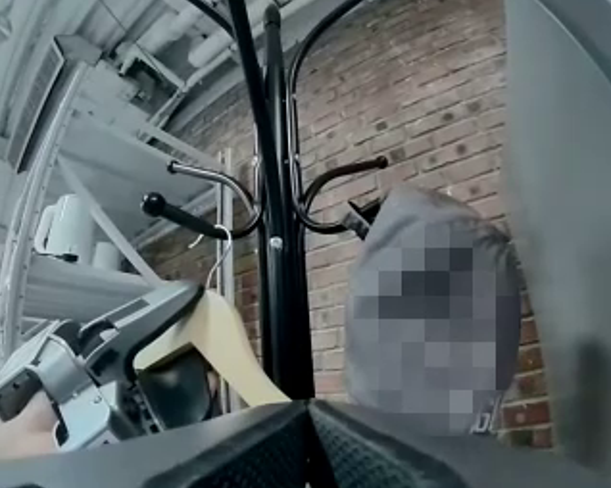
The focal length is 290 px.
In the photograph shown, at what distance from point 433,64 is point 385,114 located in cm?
23.9

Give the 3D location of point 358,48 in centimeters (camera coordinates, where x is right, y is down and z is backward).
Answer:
(20.2, -76.1, -101.1)

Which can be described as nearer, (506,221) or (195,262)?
(506,221)

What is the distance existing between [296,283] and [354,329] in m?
0.12

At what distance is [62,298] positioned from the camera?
2.560 ft

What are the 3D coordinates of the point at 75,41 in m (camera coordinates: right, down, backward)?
(-1.222, -1.106, -1.146)

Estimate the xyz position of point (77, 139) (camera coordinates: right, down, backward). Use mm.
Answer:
(-695, -330, -736)

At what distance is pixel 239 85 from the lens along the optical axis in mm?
1398

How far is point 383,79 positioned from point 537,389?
3.265 ft

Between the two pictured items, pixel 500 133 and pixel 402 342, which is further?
pixel 500 133

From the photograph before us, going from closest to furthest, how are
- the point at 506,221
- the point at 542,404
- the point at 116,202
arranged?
the point at 542,404
the point at 506,221
the point at 116,202

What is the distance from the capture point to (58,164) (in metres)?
0.57

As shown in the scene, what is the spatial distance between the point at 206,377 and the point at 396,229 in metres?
0.18

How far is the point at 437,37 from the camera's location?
0.83 meters

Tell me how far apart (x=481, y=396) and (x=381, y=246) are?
117mm

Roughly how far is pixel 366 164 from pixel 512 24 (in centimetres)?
25.8

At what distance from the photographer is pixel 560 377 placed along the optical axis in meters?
0.34

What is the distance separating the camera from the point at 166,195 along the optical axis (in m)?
1.12

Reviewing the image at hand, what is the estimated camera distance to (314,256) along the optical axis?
0.87 metres

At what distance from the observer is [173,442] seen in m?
0.07

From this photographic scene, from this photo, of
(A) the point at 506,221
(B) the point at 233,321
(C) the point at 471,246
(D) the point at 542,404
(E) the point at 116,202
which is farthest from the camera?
(E) the point at 116,202

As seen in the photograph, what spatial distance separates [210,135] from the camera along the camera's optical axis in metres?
1.41

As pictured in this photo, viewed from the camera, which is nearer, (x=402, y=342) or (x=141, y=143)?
(x=402, y=342)
